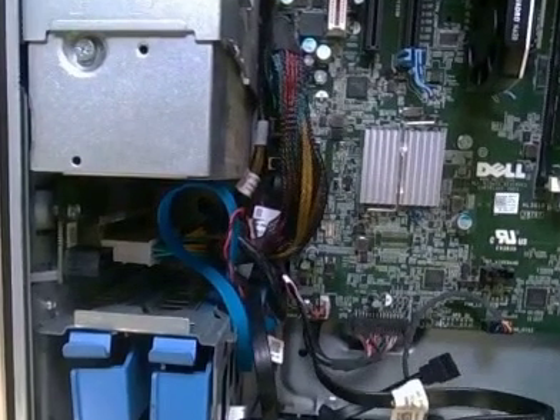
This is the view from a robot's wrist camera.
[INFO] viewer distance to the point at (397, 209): 32.9 cm
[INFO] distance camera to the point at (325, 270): 33.1 cm
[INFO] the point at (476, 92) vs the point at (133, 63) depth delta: 13.8 cm
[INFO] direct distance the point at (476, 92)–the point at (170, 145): 20.2 cm
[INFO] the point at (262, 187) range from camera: 32.1 cm
